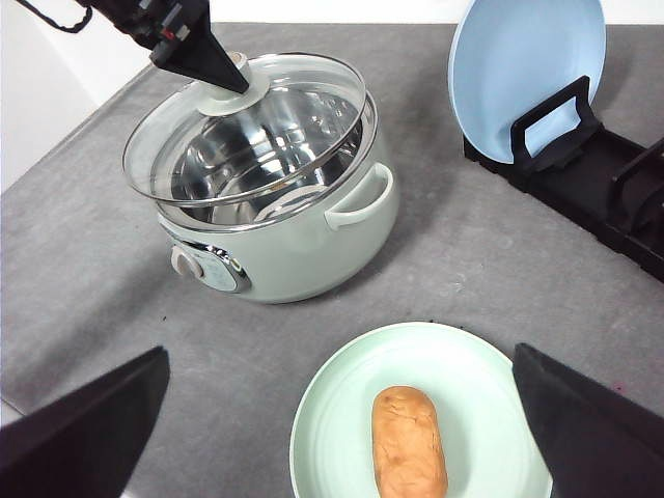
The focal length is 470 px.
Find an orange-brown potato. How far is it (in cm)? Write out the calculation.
Position in the image: (409, 459)
Endpoints: (373, 446), (440, 439)
Size in the image = √((440 − 373)² + (446 − 439)²) = 67 px
True size ≈ 4.9 cm
Distance = focal length × true size / size in the image = 470 × 4.9 / 67 = 34.4 cm
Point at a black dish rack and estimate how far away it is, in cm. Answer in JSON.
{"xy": [588, 171], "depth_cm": 50.0}
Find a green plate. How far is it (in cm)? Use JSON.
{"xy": [494, 461], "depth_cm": 35.7}
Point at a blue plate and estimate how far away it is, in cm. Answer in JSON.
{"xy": [520, 51], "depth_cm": 49.6}
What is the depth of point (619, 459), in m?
0.080
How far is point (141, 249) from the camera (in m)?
0.616
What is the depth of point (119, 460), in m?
0.092
